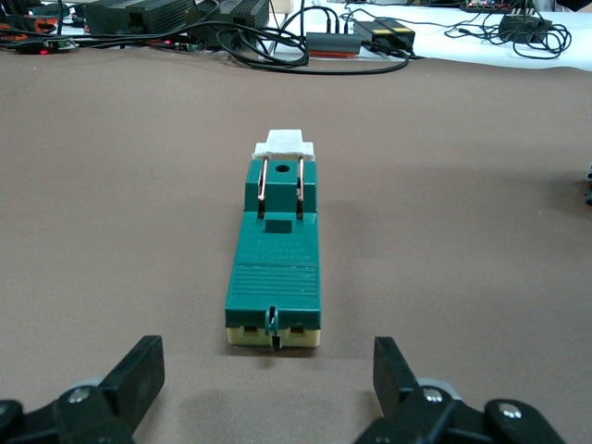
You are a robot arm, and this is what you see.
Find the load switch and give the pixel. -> (275, 250)
